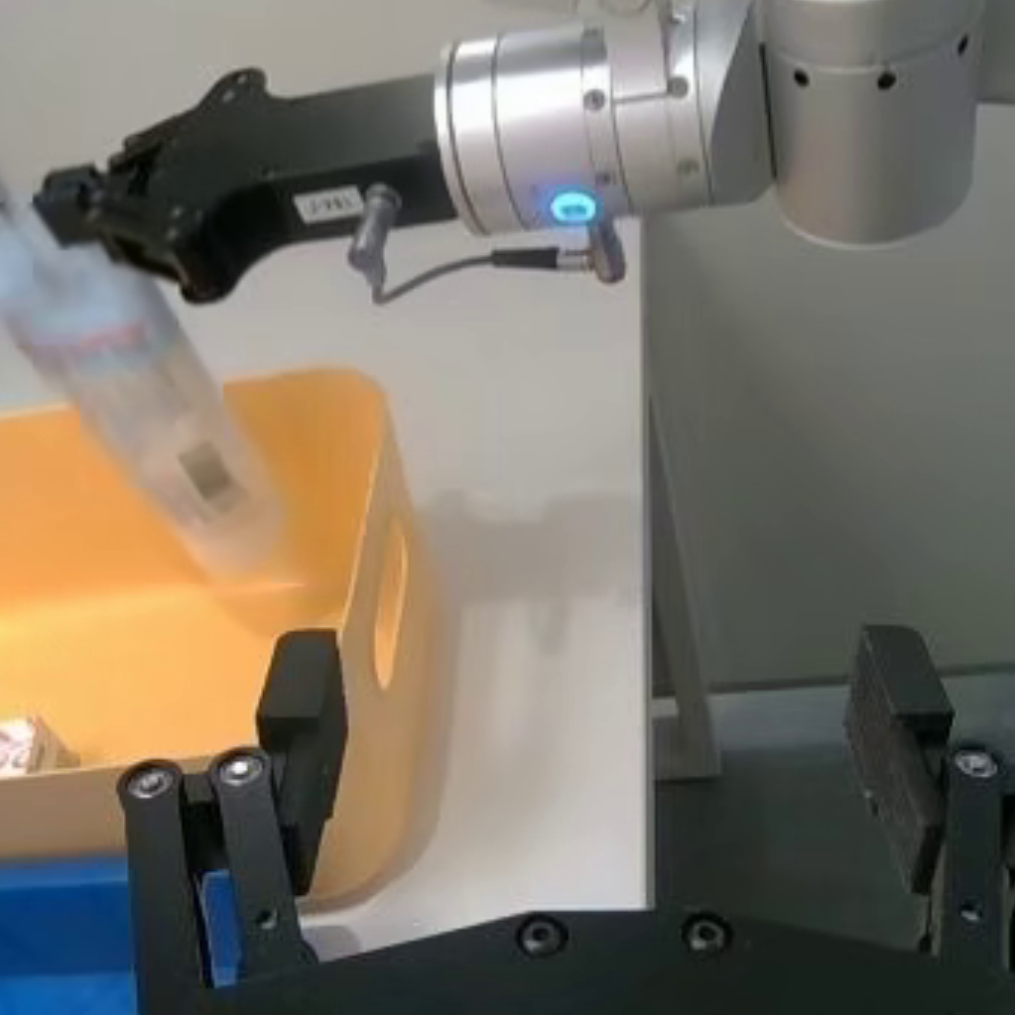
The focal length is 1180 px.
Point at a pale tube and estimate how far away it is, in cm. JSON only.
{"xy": [111, 391], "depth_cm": 40.3}
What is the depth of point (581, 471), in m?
0.591
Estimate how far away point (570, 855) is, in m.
0.430
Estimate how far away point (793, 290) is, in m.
0.908
